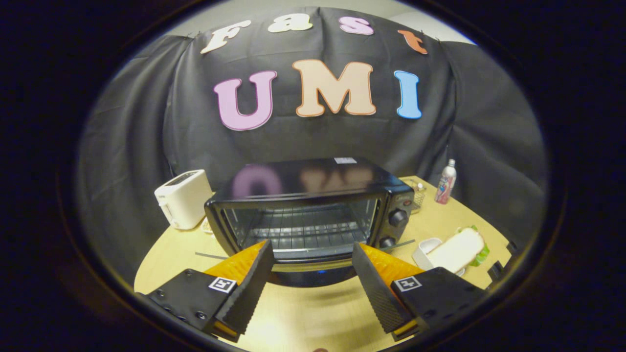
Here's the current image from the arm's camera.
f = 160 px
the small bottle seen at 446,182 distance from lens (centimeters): 46.2
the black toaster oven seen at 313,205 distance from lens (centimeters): 20.8
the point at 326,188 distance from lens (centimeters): 23.1
